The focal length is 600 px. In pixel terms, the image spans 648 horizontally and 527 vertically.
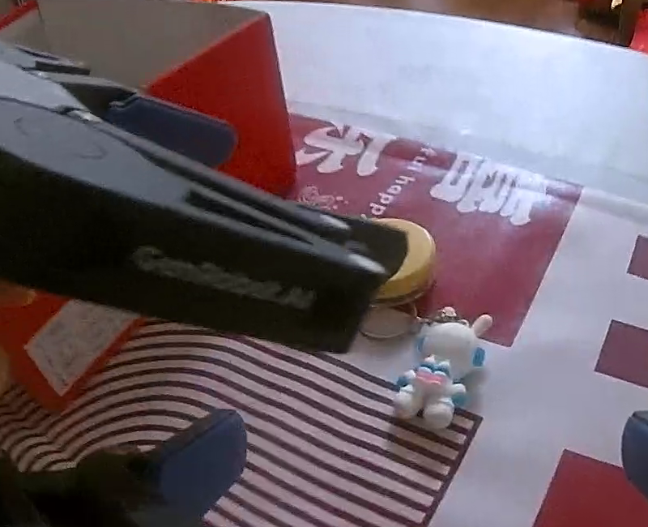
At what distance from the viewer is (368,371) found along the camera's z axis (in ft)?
0.87

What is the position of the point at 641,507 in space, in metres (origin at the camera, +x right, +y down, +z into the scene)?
(0.119, 0.095, 0.197)

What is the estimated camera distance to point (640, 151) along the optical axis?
0.35 meters

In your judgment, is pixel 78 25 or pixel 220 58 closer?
pixel 220 58

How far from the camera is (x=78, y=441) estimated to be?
259 mm

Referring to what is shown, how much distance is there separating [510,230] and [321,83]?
219 millimetres

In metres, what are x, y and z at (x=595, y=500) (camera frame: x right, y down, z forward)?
(0.102, 0.092, 0.204)

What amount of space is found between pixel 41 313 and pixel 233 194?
168 millimetres

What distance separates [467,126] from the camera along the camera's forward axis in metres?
0.39

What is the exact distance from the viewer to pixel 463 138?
38.4 centimetres

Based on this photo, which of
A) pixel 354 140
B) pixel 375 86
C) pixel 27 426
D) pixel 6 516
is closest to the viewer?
pixel 6 516

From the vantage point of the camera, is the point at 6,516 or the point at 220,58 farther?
the point at 220,58

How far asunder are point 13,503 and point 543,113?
15.82 inches

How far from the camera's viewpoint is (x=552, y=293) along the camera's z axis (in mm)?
280

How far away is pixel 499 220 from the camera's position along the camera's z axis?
32.1 cm

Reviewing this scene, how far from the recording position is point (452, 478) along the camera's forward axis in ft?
0.73

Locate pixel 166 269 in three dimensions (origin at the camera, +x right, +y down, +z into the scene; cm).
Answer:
(-2.7, 0.1, 9.9)

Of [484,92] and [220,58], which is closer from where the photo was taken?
[220,58]

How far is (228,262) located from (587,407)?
0.19 m

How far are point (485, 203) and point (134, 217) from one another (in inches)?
10.69

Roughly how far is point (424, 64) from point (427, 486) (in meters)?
0.35

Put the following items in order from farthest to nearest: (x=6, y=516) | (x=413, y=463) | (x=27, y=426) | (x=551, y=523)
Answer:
1. (x=27, y=426)
2. (x=413, y=463)
3. (x=551, y=523)
4. (x=6, y=516)

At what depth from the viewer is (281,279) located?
0.373 ft
